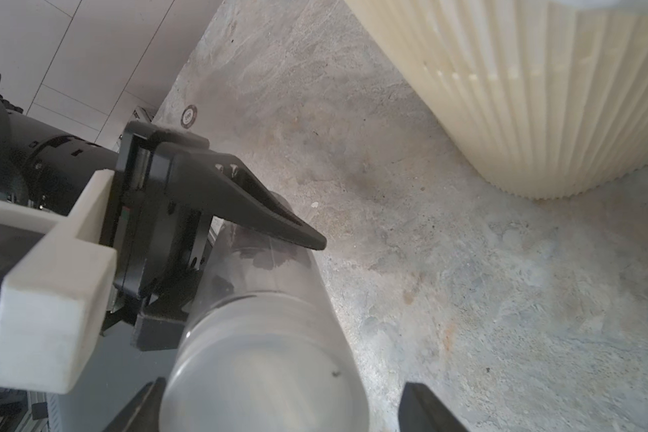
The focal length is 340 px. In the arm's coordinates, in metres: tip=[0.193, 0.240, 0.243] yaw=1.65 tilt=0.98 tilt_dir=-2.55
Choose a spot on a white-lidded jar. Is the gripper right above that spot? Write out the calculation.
White-lidded jar: at (263, 301)
Going straight down, the gripper lands at: (455, 359)
Error right in the picture ≈ -0.004 m
Error up in the picture ≈ 0.024 m
Picture right, in the arm's axes = (cos(yaw), sin(yaw)) = (cos(1.65), sin(1.65)) = (-0.079, 0.997)
Picture up, in the arm's axes = (-sin(yaw), cos(yaw)) = (-0.997, -0.079)
Move = error right * picture right + error up * picture up = -0.004 * (-0.079, 0.997) + 0.024 * (-0.997, -0.079) = (-0.024, -0.006) m
Target = tip + move = (0.193, 0.240) + (-0.024, -0.006) = (0.169, 0.234) m
Length of the move = sqrt((-0.024)^2 + (-0.006)^2) = 0.025 m
Lined up (within 0.02 m)? 0.025 >= 0.02, so no
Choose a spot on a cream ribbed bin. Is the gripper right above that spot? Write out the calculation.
Cream ribbed bin: at (566, 95)
Going straight down, the gripper lands at: (455, 359)
Error right in the picture ≈ 0.083 m
Error up in the picture ≈ 0.089 m
Picture right, in the arm's axes = (cos(yaw), sin(yaw)) = (cos(1.65), sin(1.65)) = (-0.079, 0.997)
Picture up, in the arm's axes = (-sin(yaw), cos(yaw)) = (-0.997, -0.079)
Move = error right * picture right + error up * picture up = 0.083 * (-0.079, 0.997) + 0.089 * (-0.997, -0.079) = (-0.095, 0.076) m
Target = tip + move = (0.193, 0.240) + (-0.095, 0.076) = (0.098, 0.316) m
Length of the move = sqrt((-0.095)^2 + 0.076^2) = 0.122 m
Lined up (within 0.02 m)? 0.122 >= 0.02, so no
